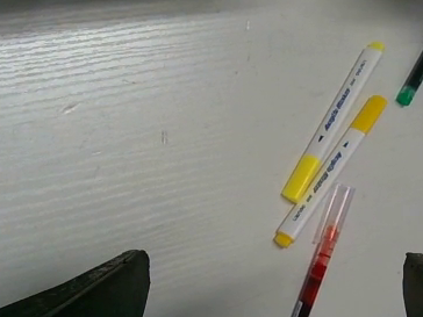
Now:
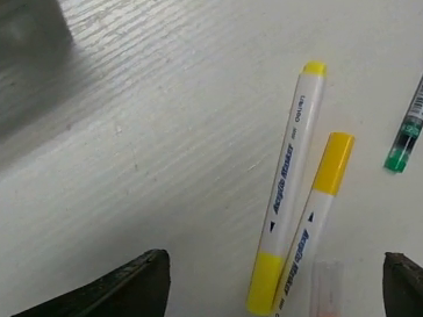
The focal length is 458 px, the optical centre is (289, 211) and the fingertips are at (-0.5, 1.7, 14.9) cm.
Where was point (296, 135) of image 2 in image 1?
[354, 83]
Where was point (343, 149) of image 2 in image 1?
[380, 106]
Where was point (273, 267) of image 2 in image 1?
[311, 169]
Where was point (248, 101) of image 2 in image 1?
[331, 48]
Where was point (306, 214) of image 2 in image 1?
[342, 141]
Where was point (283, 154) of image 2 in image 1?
[341, 93]
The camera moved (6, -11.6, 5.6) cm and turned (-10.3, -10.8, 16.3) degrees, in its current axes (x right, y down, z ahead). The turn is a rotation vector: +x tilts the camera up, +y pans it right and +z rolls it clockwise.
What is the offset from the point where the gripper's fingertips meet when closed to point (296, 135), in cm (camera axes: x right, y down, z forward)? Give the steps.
Match in image 1: (354, 83)
Lens distortion: small
Without the rotation = (354, 83) rotated by (10.3, 10.8, -16.3) degrees = (397, -46)
Parallax in y = -46 - 135 = -181 px
Pixels from centre = -46 - 211 = -257 px
Depth = (focal length * move down - pixels from centre * move ahead) / parallax = (458 * (-11.6) - (-257) * 5.6) / (-181) = (-5312.8 - (-1439.2)) / (-181) = -3873.6 / (-181) = 21.4 cm
Right of the camera = (x - centre x) * depth / focal length = (296 - 289) * 21.4 / 458 = 0.3 cm
Down from the camera = (y - centre y) * depth / focal length = (135 - 211) * 21.4 / 458 = -3.6 cm
Offset = (right, down, depth) - fingertips = (0.3, -3.6, 21.4) - (-0.5, 1.7, 14.9) = (0.8, -5.3, 6.5) cm
Between the fingers? no
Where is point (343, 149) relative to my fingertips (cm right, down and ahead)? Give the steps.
Match in image 1: (380, 106)
Lens distortion: small
Without the rotation = (380, 106) rotated by (10.3, 10.8, -16.3) degrees = (432, -31)
Parallax in y = -31 - 149 = -180 px
Pixels from centre = -31 - 211 = -242 px
Depth = (focal length * move down - pixels from centre * move ahead) / parallax = (458 * (-11.6) - (-242) * 5.6) / (-180) = (-5312.8 - (-1355.2)) / (-180) = -3957.6 / (-180) = 22.0 cm
Right of the camera = (x - centre x) * depth / focal length = (343 - 289) * 22.0 / 458 = 2.6 cm
Down from the camera = (y - centre y) * depth / focal length = (149 - 211) * 22.0 / 458 = -3.0 cm
Offset = (right, down, depth) - fingertips = (2.6, -3.0, 22.0) - (-0.5, 1.7, 14.9) = (3.1, -4.7, 7.1) cm
Between the fingers? no
